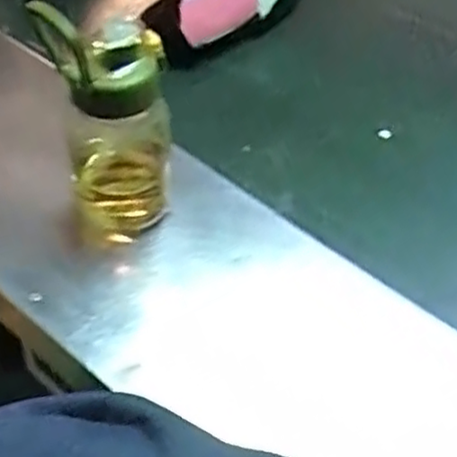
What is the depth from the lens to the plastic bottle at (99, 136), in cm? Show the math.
Edge pixels: (47, 2), (109, 242)
Actual size parallel to the image plane ~ 20.5 cm
Apparent size = sqrt((109 - 47)**2 + (242 - 2)**2) = 248 px
Focal length ~ 720 px
Distance = focal length * actual size / apparent size = 720 * 20.5 / 248 = 59.5 cm
